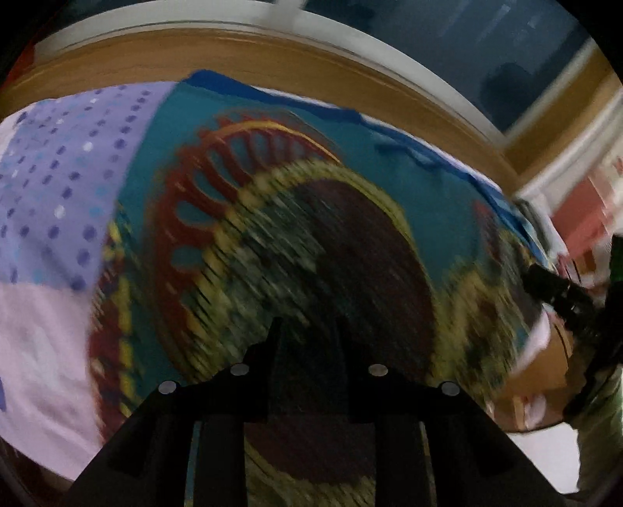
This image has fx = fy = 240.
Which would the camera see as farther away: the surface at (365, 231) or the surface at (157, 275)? The surface at (365, 231)
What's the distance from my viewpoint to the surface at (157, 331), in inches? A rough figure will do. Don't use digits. Four inches
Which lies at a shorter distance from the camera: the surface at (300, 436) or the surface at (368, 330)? The surface at (300, 436)
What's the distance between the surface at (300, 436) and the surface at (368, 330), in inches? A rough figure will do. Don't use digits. Three inches
